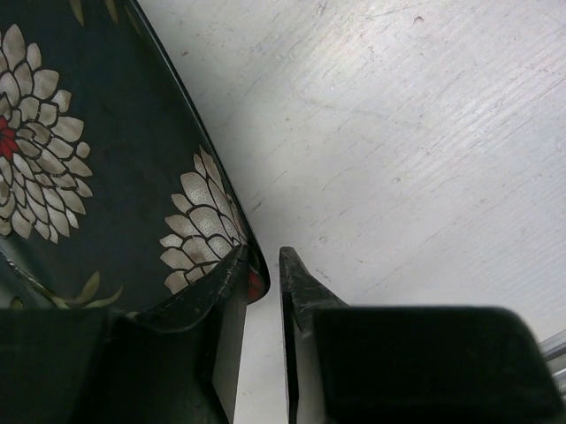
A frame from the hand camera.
true distance point 144,232 to point 34,185 ... 74 mm
point 154,170 distance to camera ... 177 mm
nearest to cam (point 471,100|point 30,185) ... point 471,100
